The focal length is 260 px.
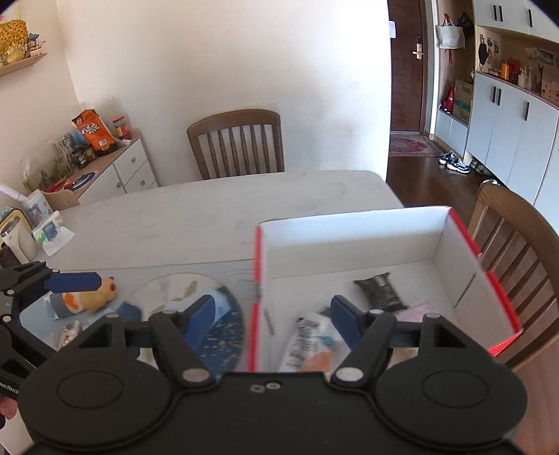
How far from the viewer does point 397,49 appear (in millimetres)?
2011

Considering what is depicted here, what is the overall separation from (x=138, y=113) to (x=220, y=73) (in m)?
0.485

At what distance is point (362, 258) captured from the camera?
1.237 feet

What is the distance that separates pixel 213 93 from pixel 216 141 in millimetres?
252

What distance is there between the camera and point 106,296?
0.387 m

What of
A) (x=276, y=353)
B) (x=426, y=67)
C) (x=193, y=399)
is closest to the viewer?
(x=193, y=399)

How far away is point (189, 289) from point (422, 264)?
38.9 centimetres

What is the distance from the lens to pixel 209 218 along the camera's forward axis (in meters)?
0.552

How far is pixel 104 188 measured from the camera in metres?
0.908

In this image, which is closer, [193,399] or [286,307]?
[193,399]

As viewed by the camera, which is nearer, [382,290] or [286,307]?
[382,290]

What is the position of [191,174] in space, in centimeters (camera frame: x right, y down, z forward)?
(-45.7, -36.1, 136.2)

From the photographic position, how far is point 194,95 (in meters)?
1.069

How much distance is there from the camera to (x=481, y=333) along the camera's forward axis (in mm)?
232

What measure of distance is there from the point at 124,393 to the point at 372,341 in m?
0.070

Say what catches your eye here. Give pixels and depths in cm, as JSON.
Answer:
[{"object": "box", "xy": [349, 238], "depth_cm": 35.2}, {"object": "mat", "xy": [224, 333], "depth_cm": 34.7}, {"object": "dark wrapped bar", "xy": [379, 292], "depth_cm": 32.2}]

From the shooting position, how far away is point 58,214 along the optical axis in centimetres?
59.3

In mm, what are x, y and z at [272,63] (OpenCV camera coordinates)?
(-7, -793, 978)
